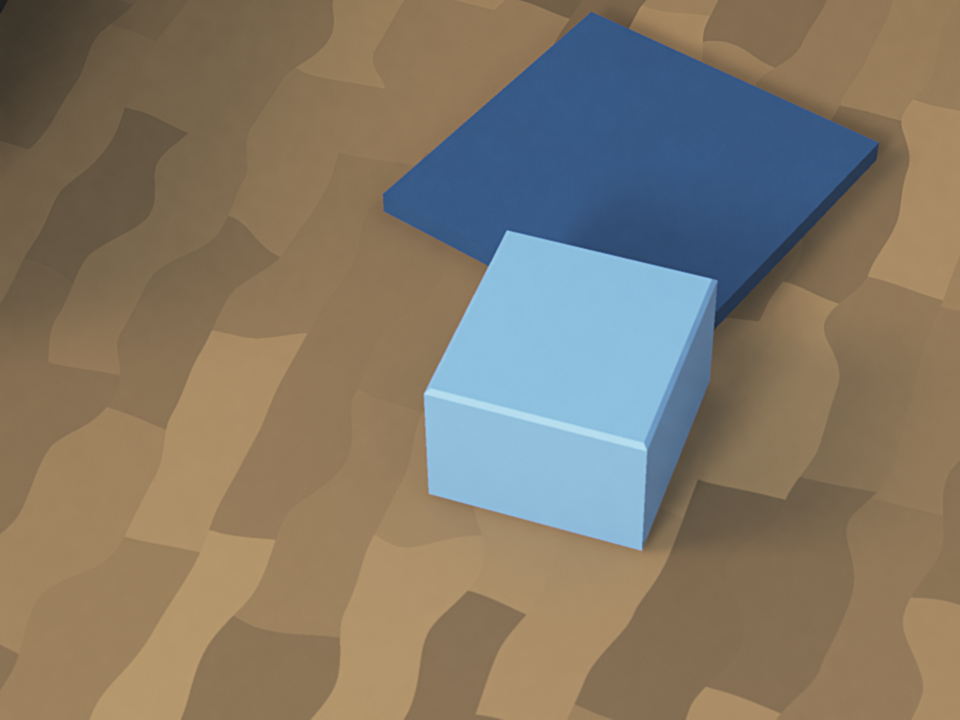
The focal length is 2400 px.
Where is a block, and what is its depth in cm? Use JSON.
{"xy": [570, 388], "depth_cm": 51.3}
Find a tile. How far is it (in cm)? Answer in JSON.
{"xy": [635, 164], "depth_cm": 60.5}
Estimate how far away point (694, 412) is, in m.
0.550
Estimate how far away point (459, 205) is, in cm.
59.6
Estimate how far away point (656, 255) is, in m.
0.583
